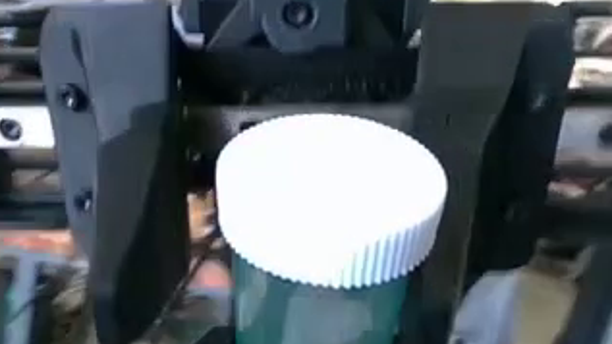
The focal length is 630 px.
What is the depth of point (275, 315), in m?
0.078
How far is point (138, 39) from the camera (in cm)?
13.3
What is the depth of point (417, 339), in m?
0.092
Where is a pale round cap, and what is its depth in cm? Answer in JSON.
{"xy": [331, 180], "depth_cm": 7.6}
